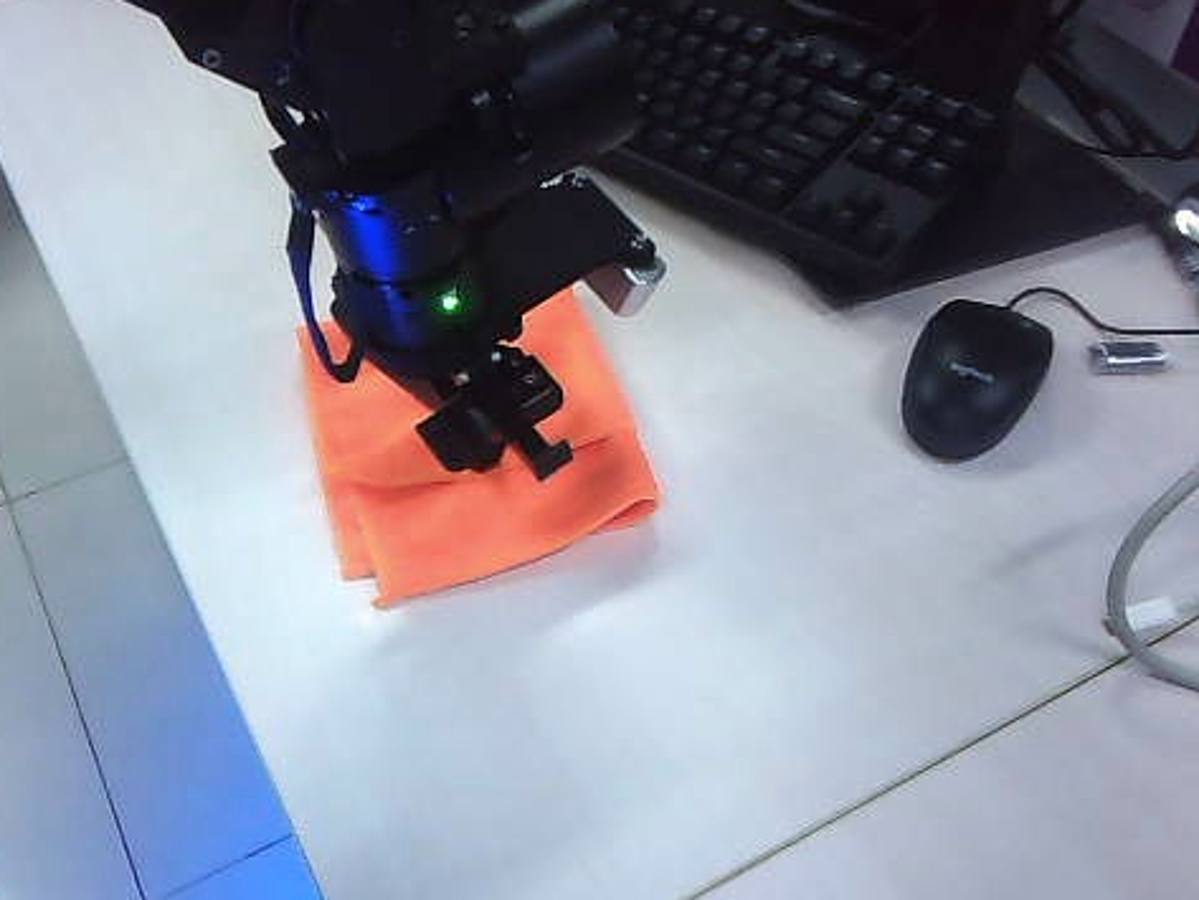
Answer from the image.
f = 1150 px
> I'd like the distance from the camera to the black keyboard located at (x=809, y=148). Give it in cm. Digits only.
65.1
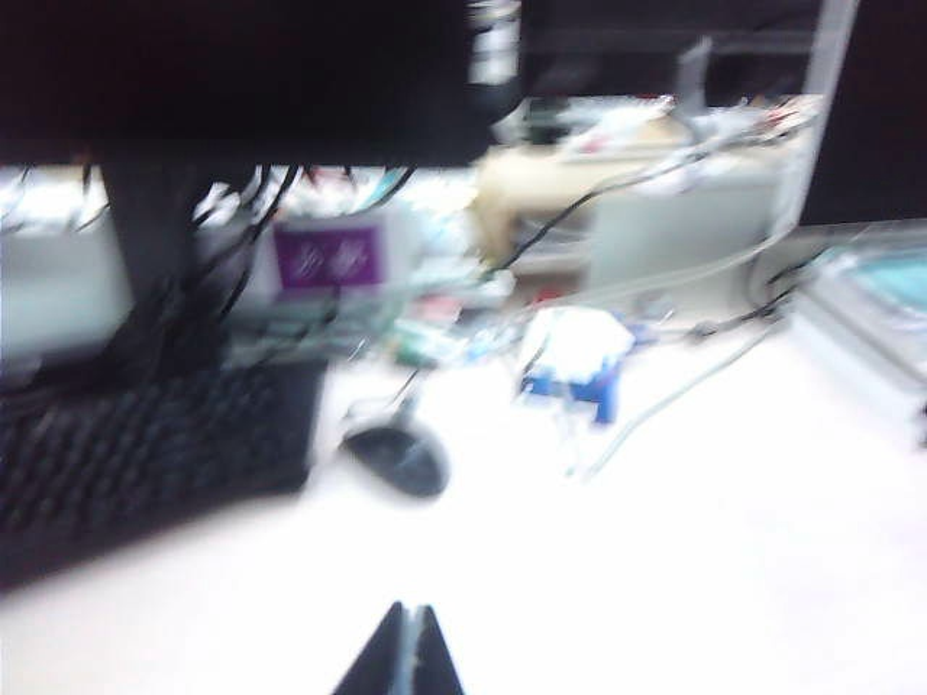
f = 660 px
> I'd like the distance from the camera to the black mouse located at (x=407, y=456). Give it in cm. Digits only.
54.0
